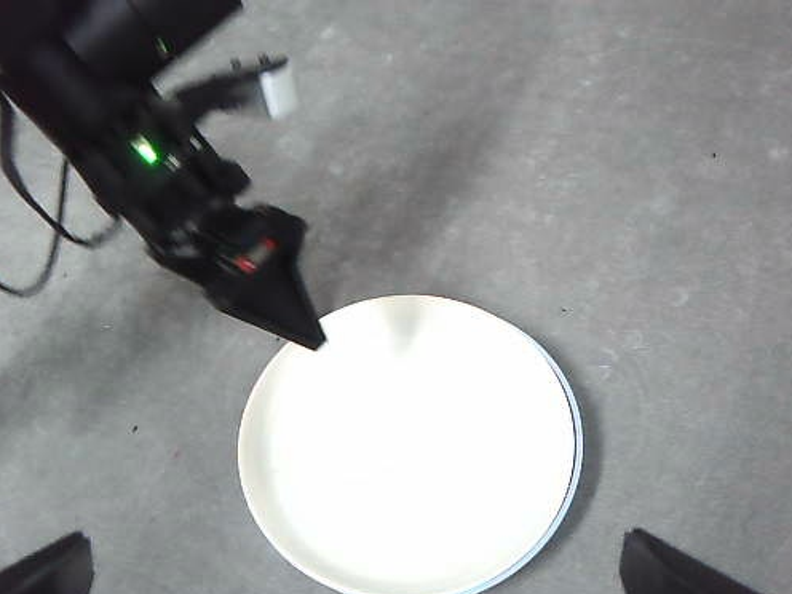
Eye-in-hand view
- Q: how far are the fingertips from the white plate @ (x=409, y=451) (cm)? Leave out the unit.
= 33.9
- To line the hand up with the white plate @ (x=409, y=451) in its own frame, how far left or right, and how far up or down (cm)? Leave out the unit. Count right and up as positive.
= (3.4, -13.6)
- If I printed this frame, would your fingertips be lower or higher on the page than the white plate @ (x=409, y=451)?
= lower
